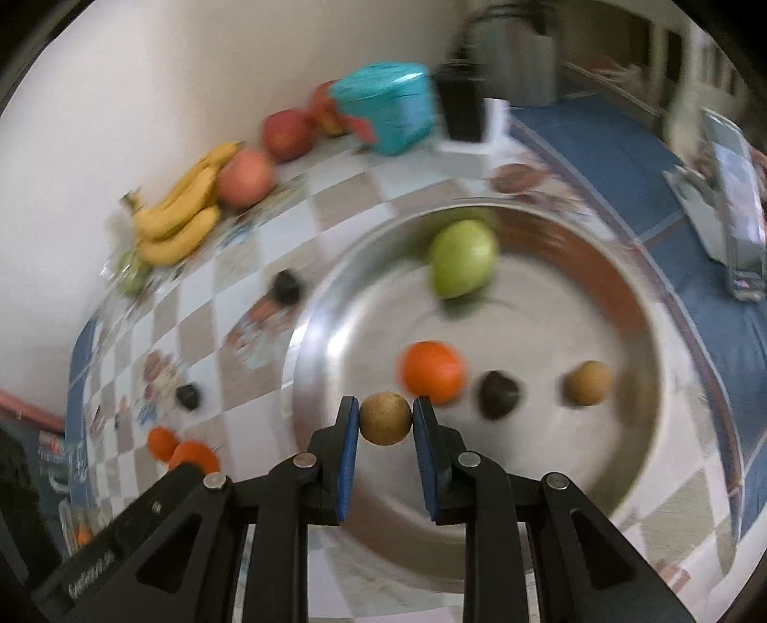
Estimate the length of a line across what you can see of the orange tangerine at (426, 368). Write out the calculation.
True size ~ 4.0 cm
Edge pixels: (399, 357), (466, 385)
Size in pixels = sqrt((466 - 399)**2 + (385 - 357)**2) = 73 px
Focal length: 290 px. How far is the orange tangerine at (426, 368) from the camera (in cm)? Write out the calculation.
Depth = focal length * true size / size in pixels = 290 * 4.0 / 73 = 15.9 cm
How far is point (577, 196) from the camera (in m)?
0.189
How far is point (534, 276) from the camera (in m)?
0.178
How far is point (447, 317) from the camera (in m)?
0.191
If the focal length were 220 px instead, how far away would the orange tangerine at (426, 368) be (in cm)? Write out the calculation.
Depth = focal length * true size / size in pixels = 220 * 4.0 / 73 = 12.1 cm
